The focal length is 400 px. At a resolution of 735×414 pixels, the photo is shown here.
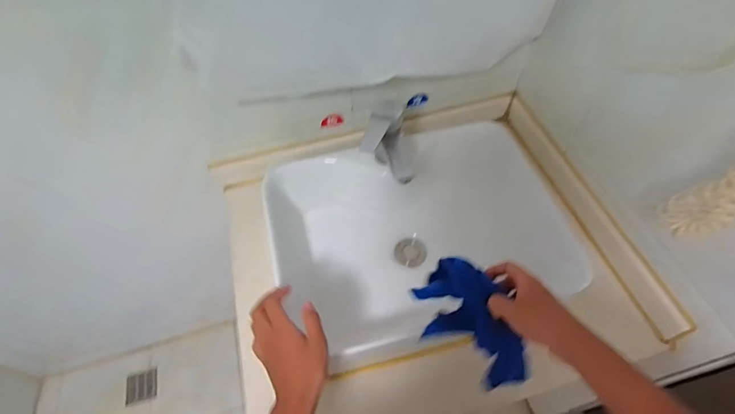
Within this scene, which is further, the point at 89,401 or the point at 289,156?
the point at 89,401

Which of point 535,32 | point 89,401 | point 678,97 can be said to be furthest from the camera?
point 89,401

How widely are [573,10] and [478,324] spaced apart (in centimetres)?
59.8

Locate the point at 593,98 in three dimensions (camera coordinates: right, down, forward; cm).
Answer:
(40.8, -19.6, 72.0)

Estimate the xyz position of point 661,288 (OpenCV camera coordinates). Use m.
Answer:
(0.487, 0.135, 0.660)

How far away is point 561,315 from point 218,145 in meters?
0.657

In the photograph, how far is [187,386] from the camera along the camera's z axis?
137.7 centimetres

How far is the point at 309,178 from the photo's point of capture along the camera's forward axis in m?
0.715

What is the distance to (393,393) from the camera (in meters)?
0.623

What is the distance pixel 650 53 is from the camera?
1.944ft

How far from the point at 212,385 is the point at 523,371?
1196 millimetres

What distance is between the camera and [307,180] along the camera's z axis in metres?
0.716

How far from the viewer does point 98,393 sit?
1354 millimetres

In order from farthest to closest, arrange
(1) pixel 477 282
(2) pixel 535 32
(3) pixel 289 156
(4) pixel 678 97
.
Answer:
1. (3) pixel 289 156
2. (2) pixel 535 32
3. (4) pixel 678 97
4. (1) pixel 477 282

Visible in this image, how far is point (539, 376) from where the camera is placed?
125.5 centimetres

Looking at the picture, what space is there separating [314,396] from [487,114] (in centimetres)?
74.6

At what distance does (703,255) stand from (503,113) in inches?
19.88

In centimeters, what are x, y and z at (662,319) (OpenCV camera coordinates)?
(49.4, 18.8, 66.7)

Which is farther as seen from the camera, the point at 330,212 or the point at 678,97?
the point at 330,212

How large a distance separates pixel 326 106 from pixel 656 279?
669mm

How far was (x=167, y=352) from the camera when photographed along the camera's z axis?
1.418m

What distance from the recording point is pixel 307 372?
452mm

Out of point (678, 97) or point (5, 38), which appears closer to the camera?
point (678, 97)
